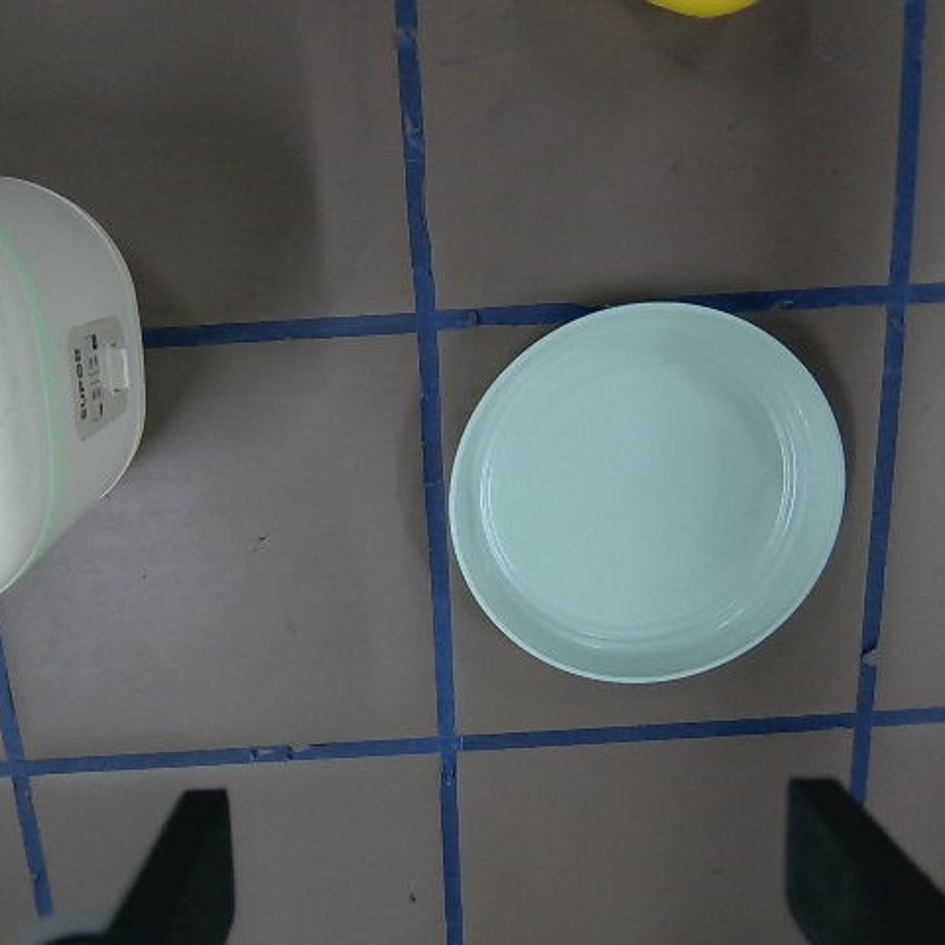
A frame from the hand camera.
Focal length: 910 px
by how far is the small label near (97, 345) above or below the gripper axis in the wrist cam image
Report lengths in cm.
Up by 9.0cm.

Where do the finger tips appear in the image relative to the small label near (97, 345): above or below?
Below.

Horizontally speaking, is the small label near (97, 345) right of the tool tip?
No.

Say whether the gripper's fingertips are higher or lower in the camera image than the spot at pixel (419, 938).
Higher.

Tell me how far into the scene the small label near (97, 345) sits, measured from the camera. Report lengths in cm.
About 36.1cm.

